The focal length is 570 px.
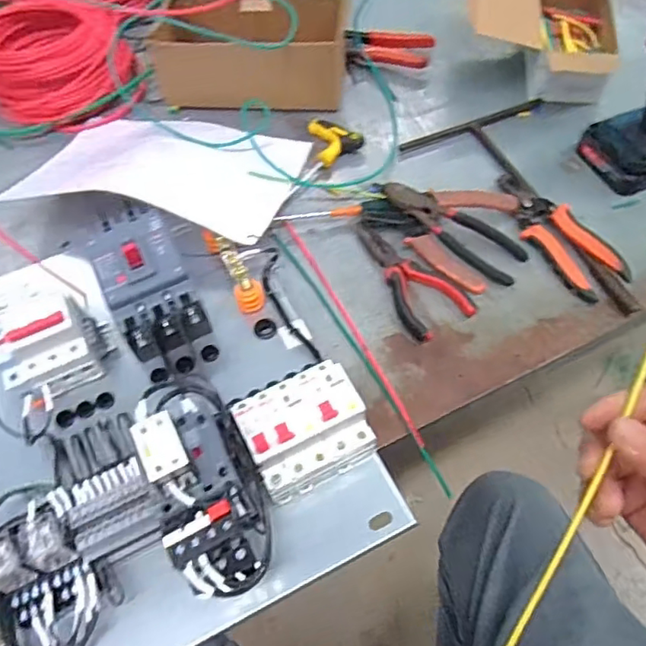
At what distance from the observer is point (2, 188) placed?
621 mm

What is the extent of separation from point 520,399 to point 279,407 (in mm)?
850

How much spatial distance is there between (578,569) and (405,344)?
0.280 meters

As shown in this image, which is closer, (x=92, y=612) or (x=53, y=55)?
(x=92, y=612)

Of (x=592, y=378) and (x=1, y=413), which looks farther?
(x=592, y=378)

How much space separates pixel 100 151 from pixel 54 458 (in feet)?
1.125

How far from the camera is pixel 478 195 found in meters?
0.597

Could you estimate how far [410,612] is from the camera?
95.9 cm

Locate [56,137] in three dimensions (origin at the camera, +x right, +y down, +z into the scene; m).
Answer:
(-0.330, -0.230, 0.717)

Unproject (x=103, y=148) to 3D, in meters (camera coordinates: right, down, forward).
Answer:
(-0.246, -0.195, 0.646)

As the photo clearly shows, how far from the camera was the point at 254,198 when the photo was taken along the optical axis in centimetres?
61.9

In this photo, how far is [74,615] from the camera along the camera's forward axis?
399 millimetres

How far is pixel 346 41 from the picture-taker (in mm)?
745

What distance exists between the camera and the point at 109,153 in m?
0.633

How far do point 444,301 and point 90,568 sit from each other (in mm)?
379

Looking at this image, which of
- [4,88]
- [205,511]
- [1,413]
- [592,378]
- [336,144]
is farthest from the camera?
[592,378]

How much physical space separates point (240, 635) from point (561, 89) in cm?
87.5

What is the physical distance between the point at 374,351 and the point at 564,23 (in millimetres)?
507

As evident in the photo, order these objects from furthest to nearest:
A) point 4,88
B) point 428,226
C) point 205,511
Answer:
point 4,88, point 428,226, point 205,511

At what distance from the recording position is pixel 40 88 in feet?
2.382

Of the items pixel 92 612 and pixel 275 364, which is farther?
pixel 275 364

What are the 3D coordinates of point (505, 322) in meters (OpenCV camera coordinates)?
(0.175, -0.001, 0.548)

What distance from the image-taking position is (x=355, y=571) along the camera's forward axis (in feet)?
3.150
